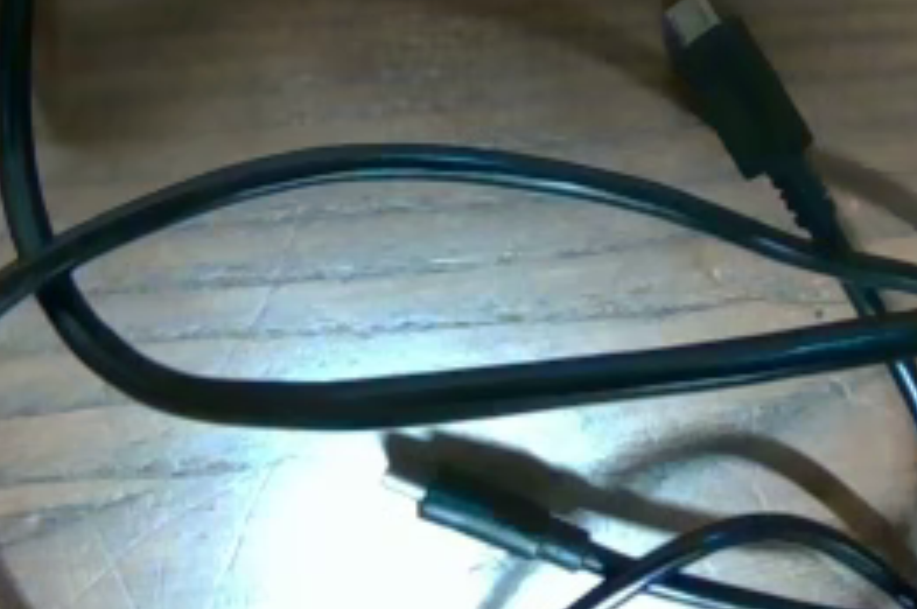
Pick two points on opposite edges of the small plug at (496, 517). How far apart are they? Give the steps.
Physical size ≈ 3.5 cm
Opposite edges: (390, 472), (603, 563)
Size in the image = √((603 − 390)² + (563 − 472)²) = 232 px
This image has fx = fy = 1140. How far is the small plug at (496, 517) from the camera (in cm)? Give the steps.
Depth = focal length × physical size ÷ size in the image = 1140 × 3.5 ÷ 232 = 17.2 cm
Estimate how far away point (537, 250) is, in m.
0.165
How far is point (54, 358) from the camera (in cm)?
15.7
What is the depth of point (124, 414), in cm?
16.0
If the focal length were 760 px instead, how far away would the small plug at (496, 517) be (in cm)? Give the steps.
Depth = focal length × physical size ÷ size in the image = 760 × 3.5 ÷ 232 = 11.5 cm
